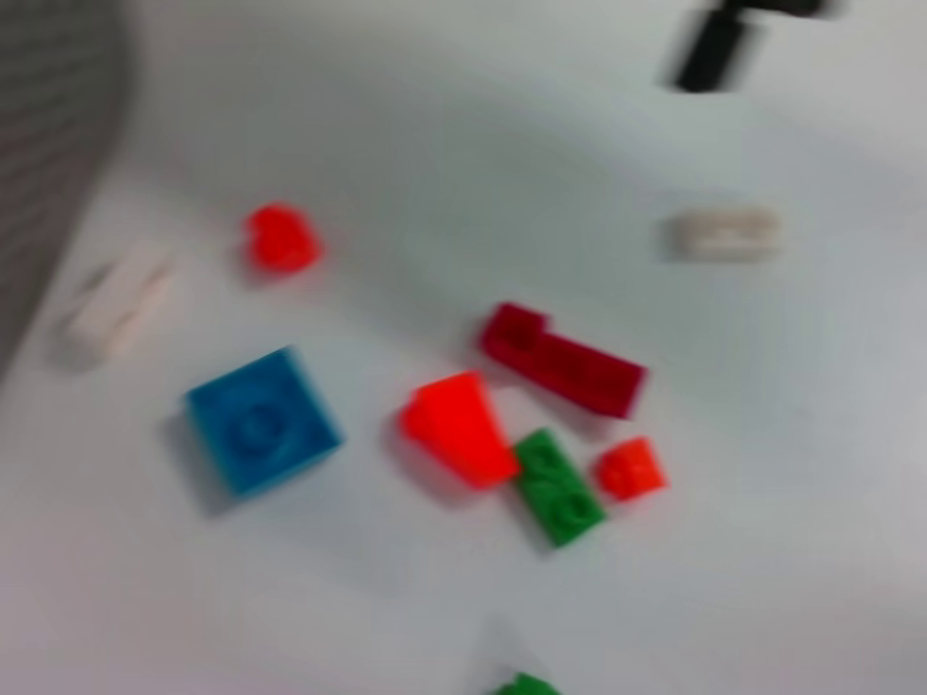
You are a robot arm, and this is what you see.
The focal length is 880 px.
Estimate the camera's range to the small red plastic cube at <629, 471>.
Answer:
Approximately 25.3 cm
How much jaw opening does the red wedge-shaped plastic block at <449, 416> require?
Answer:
Approximately 2.0 cm
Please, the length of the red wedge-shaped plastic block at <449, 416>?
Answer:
Approximately 3.1 cm
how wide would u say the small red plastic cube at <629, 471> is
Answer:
Approximately 1.8 cm
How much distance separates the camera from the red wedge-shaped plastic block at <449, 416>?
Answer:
Approximately 24.6 cm
